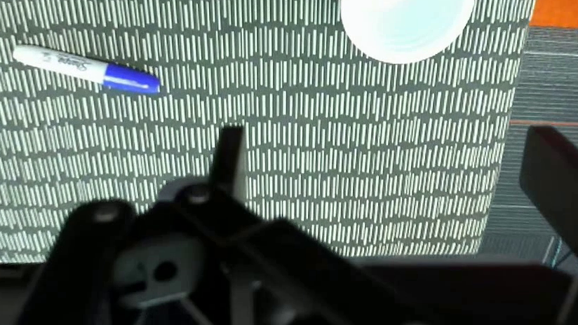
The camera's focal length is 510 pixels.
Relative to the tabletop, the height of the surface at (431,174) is 0.0 centimeters.
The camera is 47.4 centimeters above the tabletop.
